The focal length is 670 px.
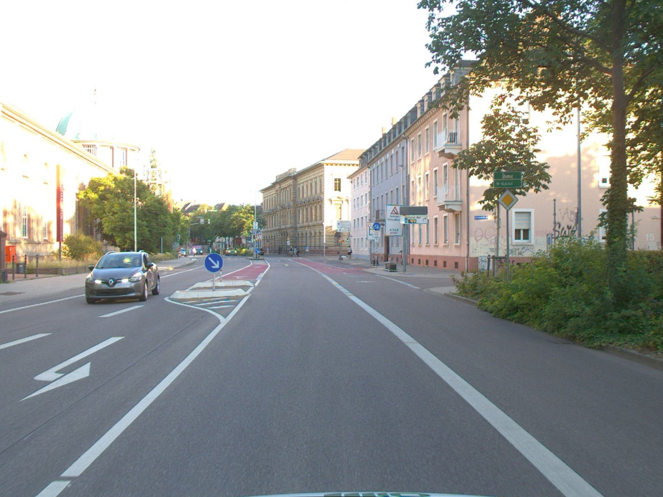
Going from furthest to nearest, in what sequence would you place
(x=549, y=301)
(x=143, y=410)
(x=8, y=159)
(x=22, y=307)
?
1. (x=8, y=159)
2. (x=22, y=307)
3. (x=549, y=301)
4. (x=143, y=410)

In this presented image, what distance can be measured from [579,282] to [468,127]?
1122 inches

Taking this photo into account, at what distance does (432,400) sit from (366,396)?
0.69m

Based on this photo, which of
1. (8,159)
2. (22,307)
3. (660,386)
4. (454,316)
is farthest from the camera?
(8,159)

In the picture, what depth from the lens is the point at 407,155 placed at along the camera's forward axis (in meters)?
59.8

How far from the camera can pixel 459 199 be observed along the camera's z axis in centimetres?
4263

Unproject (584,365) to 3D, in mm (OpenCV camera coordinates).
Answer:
(3460, 1530, 9118)

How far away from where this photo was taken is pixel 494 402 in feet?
22.2

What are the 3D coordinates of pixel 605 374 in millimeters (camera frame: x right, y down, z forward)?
(3501, 1535, 8496)

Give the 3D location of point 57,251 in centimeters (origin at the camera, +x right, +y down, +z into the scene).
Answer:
(-1860, 21, 4581)

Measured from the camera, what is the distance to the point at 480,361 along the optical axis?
30.7ft

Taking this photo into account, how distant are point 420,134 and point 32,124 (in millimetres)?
29169

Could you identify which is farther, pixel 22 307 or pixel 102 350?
pixel 22 307

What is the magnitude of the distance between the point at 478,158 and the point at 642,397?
13.6 metres

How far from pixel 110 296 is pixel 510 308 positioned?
37.9 ft

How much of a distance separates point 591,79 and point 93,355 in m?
11.3

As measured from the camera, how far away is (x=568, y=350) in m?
10.6

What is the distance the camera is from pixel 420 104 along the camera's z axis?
5733cm

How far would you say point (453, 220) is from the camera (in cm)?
4495

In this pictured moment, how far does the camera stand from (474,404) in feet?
22.2

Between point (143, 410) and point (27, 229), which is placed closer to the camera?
point (143, 410)

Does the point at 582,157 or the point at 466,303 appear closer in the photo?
the point at 466,303

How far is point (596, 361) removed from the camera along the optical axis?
374 inches
